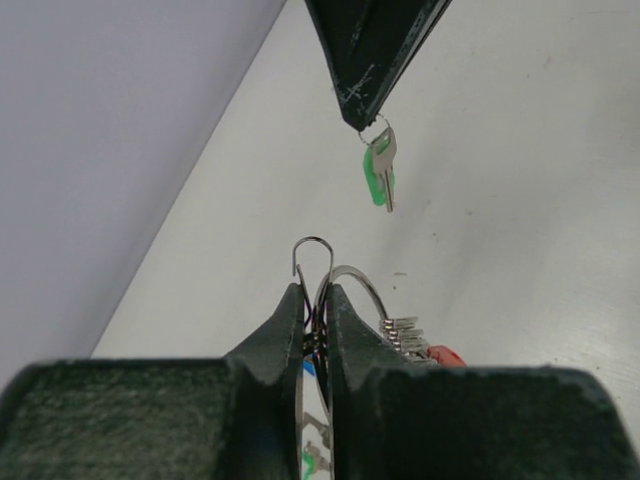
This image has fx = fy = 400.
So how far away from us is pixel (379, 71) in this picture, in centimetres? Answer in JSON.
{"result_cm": 17.6}
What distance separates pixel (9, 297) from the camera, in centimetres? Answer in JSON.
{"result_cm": 58.5}
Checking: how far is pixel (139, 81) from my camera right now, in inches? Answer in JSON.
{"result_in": 25.8}
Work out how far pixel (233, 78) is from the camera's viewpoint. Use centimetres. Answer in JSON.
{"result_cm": 78.6}
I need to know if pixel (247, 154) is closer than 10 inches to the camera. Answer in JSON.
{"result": false}
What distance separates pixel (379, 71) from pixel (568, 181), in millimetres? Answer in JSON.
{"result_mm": 295}
